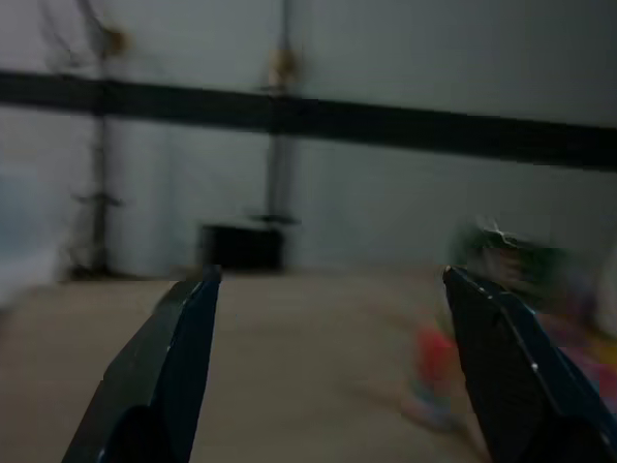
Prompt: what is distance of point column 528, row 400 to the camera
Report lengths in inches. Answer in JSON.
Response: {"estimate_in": 2.8}

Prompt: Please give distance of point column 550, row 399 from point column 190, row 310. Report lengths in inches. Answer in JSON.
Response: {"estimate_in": 2.6}

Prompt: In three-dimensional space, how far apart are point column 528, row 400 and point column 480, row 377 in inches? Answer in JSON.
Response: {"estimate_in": 0.7}

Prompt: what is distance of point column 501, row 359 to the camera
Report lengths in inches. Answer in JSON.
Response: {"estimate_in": 3.1}

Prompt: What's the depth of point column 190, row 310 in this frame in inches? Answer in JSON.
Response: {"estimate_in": 3.3}

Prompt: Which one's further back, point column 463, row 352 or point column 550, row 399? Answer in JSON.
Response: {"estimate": "point column 463, row 352"}

